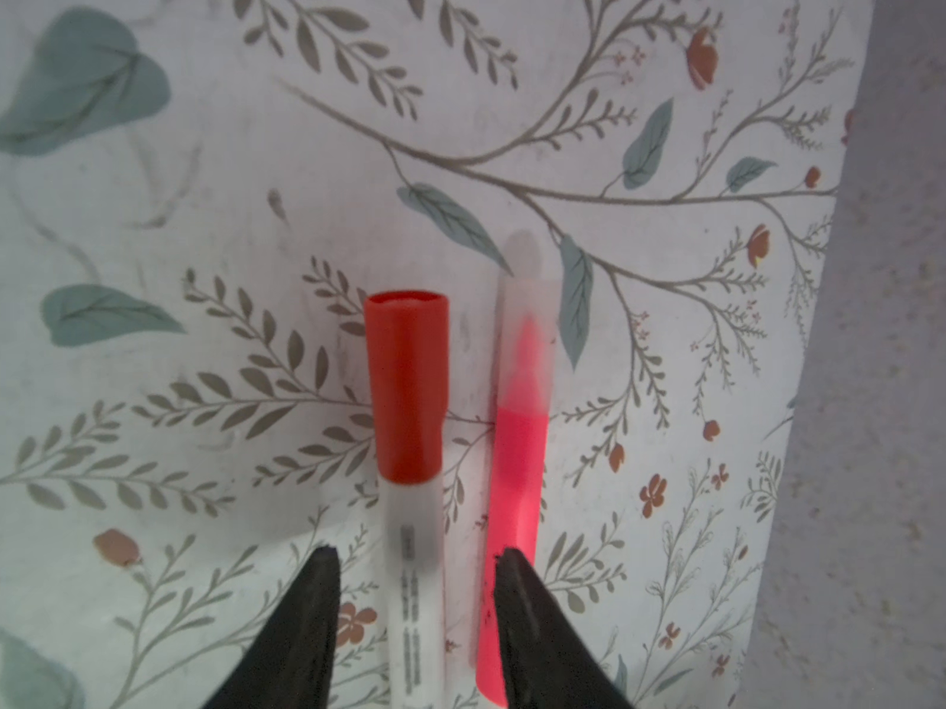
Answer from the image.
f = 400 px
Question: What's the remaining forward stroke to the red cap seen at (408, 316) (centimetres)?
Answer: 1.4 centimetres

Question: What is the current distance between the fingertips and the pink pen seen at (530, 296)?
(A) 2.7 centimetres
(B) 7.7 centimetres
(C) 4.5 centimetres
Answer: (B)

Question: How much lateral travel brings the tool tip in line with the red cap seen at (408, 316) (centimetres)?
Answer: 0.1 centimetres left

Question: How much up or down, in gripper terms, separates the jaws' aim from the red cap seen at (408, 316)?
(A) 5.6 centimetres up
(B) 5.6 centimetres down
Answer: (A)

